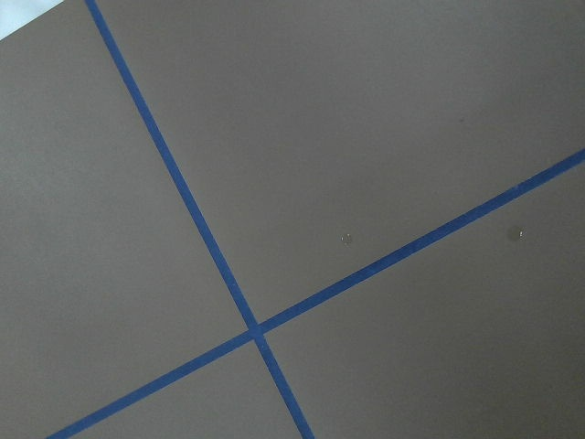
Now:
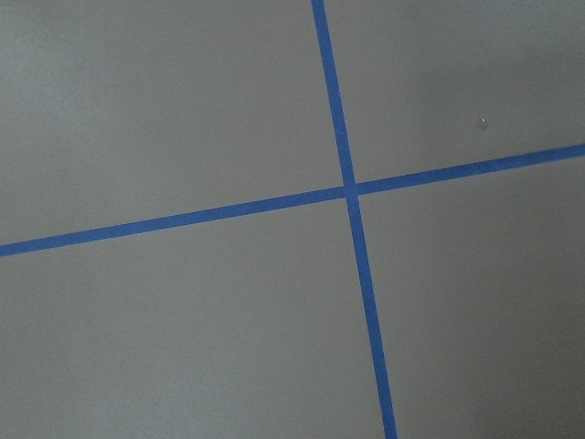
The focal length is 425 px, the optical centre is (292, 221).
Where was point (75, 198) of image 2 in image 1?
[28, 411]
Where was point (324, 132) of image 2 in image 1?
[217, 288]
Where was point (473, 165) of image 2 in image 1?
[352, 276]
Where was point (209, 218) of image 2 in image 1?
[144, 394]
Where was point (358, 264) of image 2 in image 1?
[283, 396]
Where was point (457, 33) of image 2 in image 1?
[300, 172]
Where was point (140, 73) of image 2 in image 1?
[54, 288]
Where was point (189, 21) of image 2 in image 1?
[82, 232]
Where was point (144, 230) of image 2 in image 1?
[92, 423]
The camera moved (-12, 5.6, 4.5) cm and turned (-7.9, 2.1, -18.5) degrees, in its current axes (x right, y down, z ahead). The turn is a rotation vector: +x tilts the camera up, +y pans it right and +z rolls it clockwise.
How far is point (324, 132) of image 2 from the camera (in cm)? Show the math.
In image 1: (217, 288)
Lens distortion: small
Corrected for the turn = (217, 288) rotated by (7.9, -2.1, 18.5) degrees = (194, 201)
Disparity in x = 194 - 324 = -130 px
Pixels from centre = 194 - 292 = -98 px
Depth = (focal length · move right - pixels from centre · move ahead) / disparity = (425 · (-12) - (-98) · 4.5) / (-130) = (-5100 - (-441)) / (-130) = -4659 / (-130) = 35.8 cm
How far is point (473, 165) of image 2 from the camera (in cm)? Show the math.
In image 1: (352, 276)
Lens distortion: small
Corrected for the turn = (352, 276) rotated by (7.9, -2.1, 18.5) degrees = (325, 231)
Disparity in x = 325 - 473 = -148 px
Pixels from centre = 325 - 292 = 33 px
Depth = (focal length · move right - pixels from centre · move ahead) / disparity = (425 · (-12) - 33 · 4.5) / (-148) = (-5100 - 148.5) / (-148) = -5248.5 / (-148) = 35.5 cm
